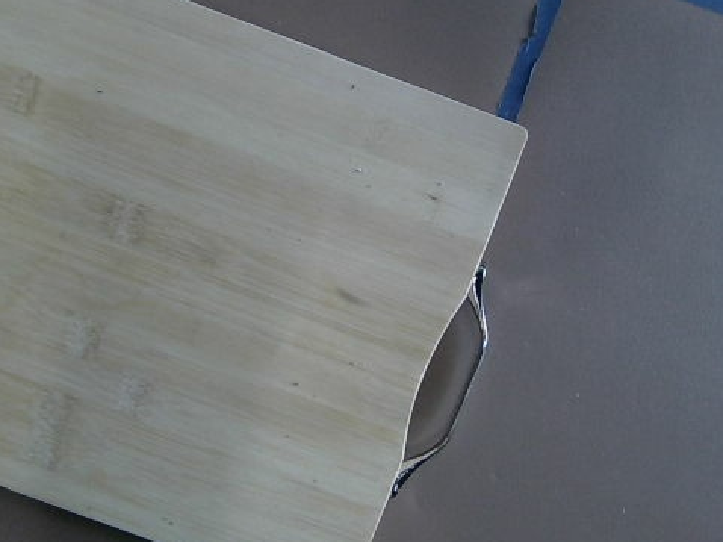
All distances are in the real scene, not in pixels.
Query: How much distance lies between the point at [670, 247] and the point at [515, 517], point to point?
Result: 14.9 cm
Query: Find the depth of the point at [696, 236].
Result: 33.1 cm
Query: Is the point at [515, 517] less than 20 cm out from the lens? (yes/no)
Result: no
Query: Tell me the distance from the viewpoint to the point at [206, 158].
Result: 31.7 cm
Query: How far does the point at [670, 247] lie from the point of view of this shot?
Result: 33.2 cm
Query: How far is the point at [696, 236] to the point at [507, 44]?
Result: 12.7 cm
Query: How far apart are the point at [631, 447] and the point at [206, 158] in real space, point to point?
Result: 24.3 cm
